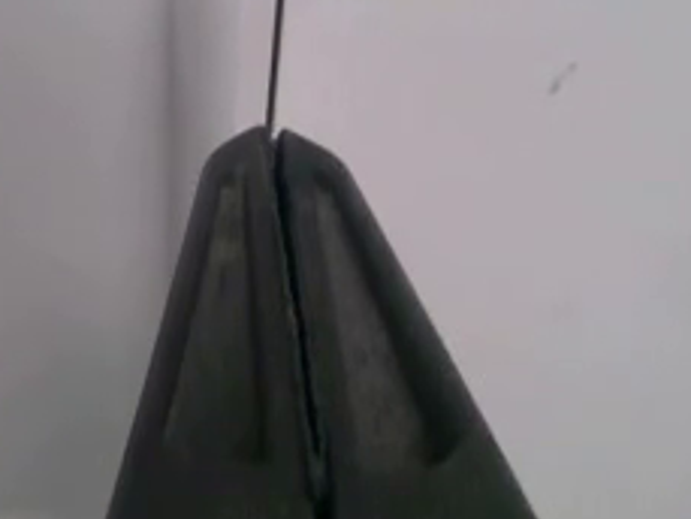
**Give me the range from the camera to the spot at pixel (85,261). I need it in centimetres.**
68.7 cm

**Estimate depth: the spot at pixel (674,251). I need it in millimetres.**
377 mm

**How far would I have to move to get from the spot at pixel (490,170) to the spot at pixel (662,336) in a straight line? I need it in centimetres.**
11.8 cm

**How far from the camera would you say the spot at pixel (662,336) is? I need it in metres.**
0.407 m

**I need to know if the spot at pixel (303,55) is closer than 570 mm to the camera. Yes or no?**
yes

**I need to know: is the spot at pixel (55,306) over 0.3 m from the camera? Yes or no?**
yes

